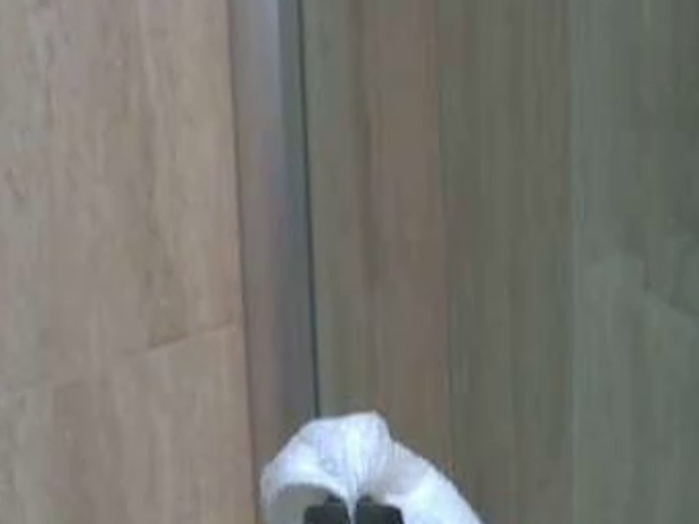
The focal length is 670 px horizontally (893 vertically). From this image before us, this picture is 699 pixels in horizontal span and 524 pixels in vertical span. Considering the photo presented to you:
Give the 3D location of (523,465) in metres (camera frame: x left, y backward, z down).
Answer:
(-0.259, -1.001, 0.228)

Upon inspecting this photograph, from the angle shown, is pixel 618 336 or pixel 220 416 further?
pixel 618 336

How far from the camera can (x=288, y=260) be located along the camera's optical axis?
47.0cm

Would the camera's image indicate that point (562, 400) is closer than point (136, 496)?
No

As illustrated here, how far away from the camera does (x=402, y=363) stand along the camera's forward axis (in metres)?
0.679

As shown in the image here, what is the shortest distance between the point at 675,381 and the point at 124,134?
1015mm

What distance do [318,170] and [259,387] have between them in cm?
14.7

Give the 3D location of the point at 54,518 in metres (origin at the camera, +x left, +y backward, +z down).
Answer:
(0.161, -0.352, 0.105)

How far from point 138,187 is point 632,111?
0.960m

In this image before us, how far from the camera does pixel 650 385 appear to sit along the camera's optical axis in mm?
1146

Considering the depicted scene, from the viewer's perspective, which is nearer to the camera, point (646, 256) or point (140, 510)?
point (140, 510)

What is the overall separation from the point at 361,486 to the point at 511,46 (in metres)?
0.815

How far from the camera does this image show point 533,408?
1.033 m

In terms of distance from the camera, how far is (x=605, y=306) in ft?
3.870

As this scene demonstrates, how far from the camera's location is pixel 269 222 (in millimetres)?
471

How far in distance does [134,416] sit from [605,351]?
38.44 inches

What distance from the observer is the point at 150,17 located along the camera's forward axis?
410mm

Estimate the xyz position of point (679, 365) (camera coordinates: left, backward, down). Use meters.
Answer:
(-0.542, -1.121, 0.129)

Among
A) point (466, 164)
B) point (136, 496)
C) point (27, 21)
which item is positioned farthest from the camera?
point (466, 164)

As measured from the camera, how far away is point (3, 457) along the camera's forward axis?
330 mm

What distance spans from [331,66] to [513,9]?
0.472m

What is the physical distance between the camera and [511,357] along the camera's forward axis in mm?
954

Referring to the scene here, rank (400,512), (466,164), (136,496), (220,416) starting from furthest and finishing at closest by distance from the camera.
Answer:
(466,164)
(220,416)
(136,496)
(400,512)
